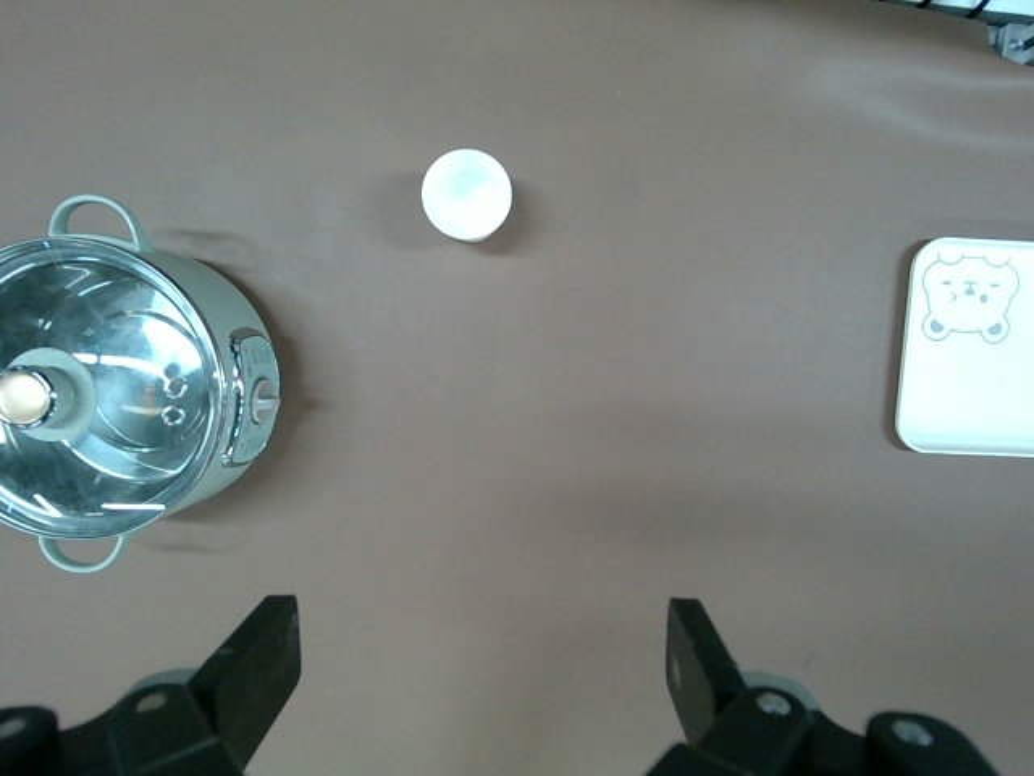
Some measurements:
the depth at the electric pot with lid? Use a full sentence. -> The electric pot with lid is at a depth of 568 millimetres.
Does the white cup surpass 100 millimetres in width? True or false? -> false
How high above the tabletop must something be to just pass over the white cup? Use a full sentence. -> Measured up from the tabletop, the highest point of the white cup is at 82 millimetres.
